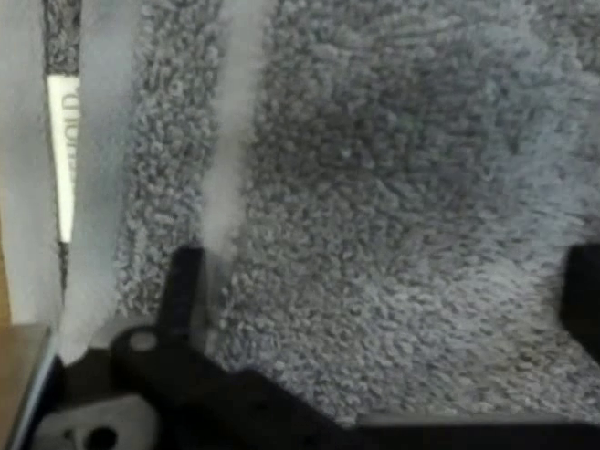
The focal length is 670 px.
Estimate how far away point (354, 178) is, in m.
0.155
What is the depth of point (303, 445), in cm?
8.2
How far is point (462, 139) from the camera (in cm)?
15.2
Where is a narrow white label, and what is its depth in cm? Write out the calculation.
Position in the image: (61, 150)
Opposite edges: (62, 75), (62, 243)
Size in pixels = 243 - 75 = 168 px
Actual size ≈ 3.9 cm
Depth = focal length × actual size / size in pixels = 670 × 3.9 / 168 = 15.6 cm
